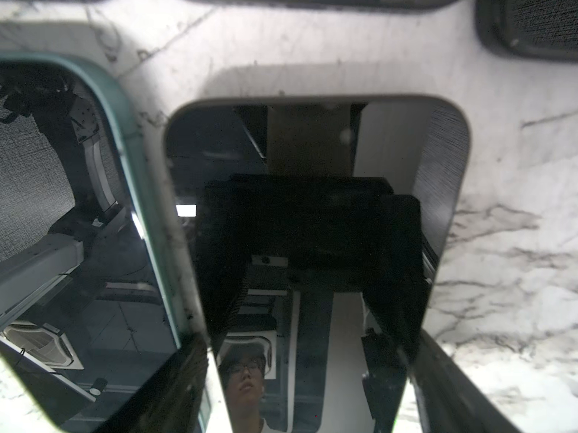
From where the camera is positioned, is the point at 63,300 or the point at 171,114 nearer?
the point at 171,114

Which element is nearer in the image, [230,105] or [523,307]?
[230,105]

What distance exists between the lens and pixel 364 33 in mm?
54

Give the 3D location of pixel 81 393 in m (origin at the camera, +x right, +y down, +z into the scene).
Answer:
(-0.086, 0.069, 0.110)

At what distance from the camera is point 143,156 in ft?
0.23

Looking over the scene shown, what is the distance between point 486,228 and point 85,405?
0.554 feet

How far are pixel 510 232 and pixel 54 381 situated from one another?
0.576ft

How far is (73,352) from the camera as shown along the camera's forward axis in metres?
0.10

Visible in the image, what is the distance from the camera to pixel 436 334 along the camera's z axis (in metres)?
0.09

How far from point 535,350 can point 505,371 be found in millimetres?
14

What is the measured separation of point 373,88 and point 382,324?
2.77 inches

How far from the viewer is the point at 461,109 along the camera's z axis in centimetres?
5.9

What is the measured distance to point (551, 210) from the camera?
0.228 ft

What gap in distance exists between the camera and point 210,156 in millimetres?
70

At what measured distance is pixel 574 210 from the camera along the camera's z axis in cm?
6.9

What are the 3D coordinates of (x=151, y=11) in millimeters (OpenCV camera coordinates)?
(-31, -43, 55)

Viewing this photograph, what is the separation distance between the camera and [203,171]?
72mm

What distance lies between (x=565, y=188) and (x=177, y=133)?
0.355 feet

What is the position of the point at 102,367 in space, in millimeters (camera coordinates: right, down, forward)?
(-72, 55, 102)

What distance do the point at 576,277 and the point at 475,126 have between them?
0.212ft
